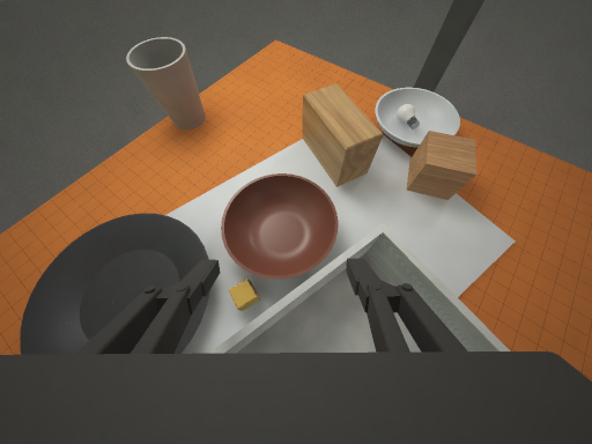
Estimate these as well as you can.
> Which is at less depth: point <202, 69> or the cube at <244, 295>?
the cube at <244, 295>
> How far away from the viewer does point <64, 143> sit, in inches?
roughly 62.0 in
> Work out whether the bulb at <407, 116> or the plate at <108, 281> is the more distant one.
the bulb
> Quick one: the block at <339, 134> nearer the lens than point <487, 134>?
yes
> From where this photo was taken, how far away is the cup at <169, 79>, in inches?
roughly 10.4 in
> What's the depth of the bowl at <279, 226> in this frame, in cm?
roughly 26.0 cm
